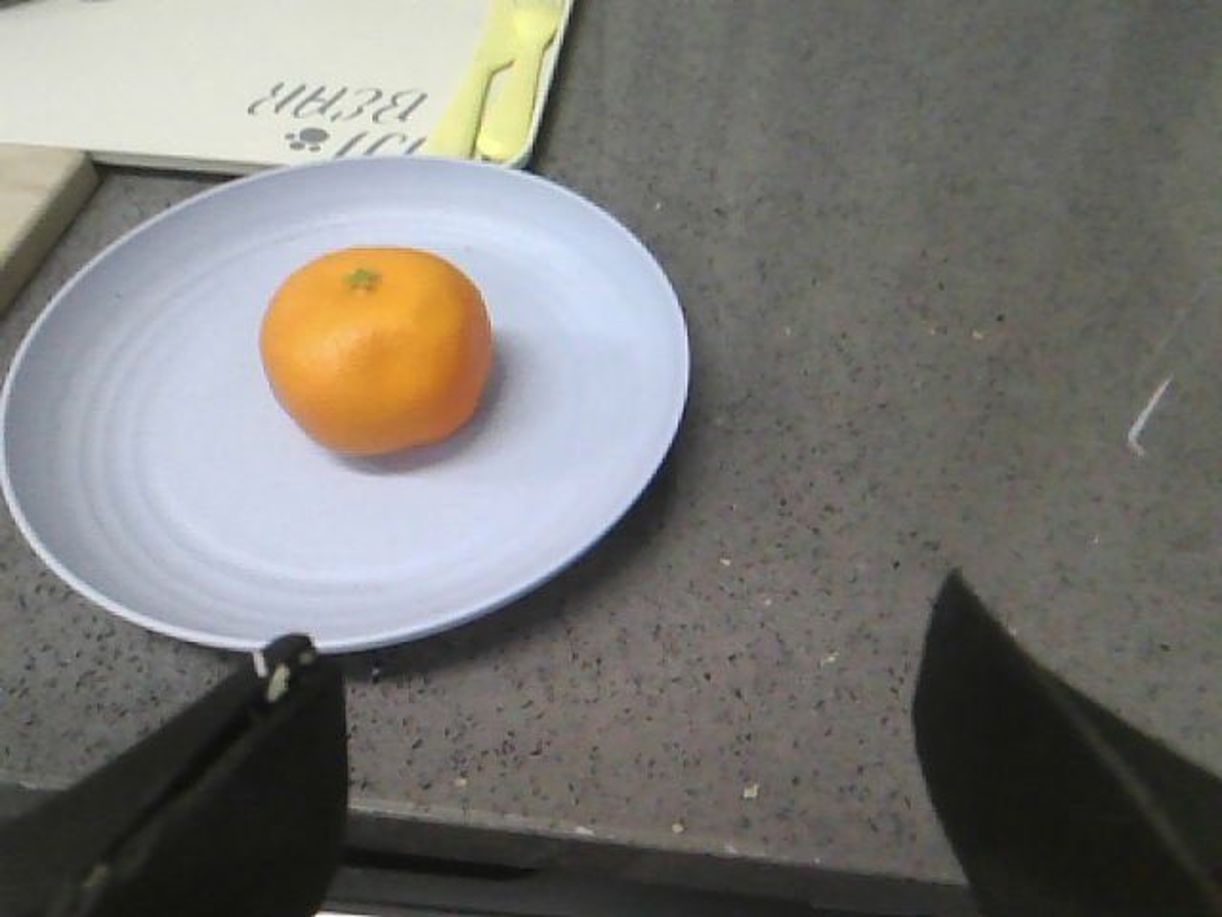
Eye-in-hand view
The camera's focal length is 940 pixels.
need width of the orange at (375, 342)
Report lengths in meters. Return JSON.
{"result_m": 0.074}

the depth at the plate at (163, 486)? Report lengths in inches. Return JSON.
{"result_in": 12.7}

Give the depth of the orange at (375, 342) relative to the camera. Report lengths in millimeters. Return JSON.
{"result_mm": 298}

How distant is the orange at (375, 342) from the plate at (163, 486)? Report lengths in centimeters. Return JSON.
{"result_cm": 9.4}

